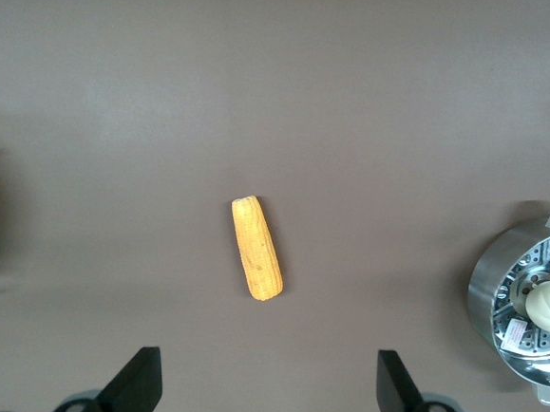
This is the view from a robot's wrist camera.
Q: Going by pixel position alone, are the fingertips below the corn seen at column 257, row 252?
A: Yes.
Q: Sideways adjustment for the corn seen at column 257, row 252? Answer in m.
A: To line the gripper up with the corn seen at column 257, row 252, it needs to move 0.041 m left.
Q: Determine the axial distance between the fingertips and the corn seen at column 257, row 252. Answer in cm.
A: Along where the gripper points, the separation between its tips and the corn seen at column 257, row 252 is 35.7 cm.
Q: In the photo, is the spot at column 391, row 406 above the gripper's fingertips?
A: No.
